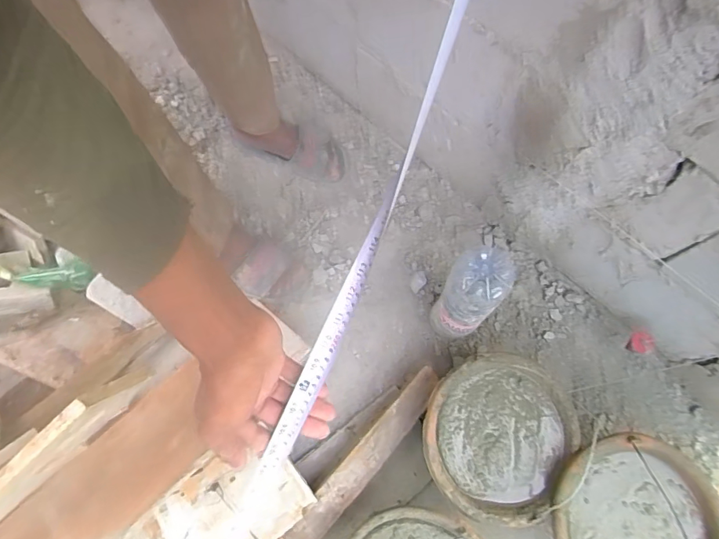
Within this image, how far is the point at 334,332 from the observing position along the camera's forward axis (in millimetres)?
423

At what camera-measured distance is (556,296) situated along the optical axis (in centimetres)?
97.6

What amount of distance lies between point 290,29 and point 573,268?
0.803 meters

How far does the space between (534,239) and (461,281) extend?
1.104ft

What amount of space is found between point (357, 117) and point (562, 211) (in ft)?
1.700

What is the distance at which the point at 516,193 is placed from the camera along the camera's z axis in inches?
34.17

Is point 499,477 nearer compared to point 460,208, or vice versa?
point 499,477

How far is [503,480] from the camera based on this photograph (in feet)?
2.497

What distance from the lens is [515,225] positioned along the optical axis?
36.96 inches

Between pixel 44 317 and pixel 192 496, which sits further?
pixel 44 317

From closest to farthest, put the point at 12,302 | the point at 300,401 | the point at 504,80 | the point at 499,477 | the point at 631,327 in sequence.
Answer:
the point at 300,401 → the point at 504,80 → the point at 499,477 → the point at 12,302 → the point at 631,327

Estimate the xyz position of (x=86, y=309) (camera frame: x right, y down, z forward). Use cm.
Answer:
(-54.1, 8.0, 92.3)

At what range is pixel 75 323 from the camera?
35.62 inches

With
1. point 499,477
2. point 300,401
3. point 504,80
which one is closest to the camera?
point 300,401

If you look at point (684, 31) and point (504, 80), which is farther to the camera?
point (504, 80)

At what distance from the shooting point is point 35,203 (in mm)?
273

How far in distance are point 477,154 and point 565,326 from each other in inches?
16.51

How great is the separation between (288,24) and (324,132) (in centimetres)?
24.2

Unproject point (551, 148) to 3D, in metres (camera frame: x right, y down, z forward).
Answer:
(0.300, -0.189, 0.727)

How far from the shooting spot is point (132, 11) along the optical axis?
127.2cm

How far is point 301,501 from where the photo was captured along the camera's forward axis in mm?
754

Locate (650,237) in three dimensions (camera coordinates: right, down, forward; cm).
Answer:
(45.2, -5.0, 72.3)

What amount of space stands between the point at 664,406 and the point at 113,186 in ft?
3.495
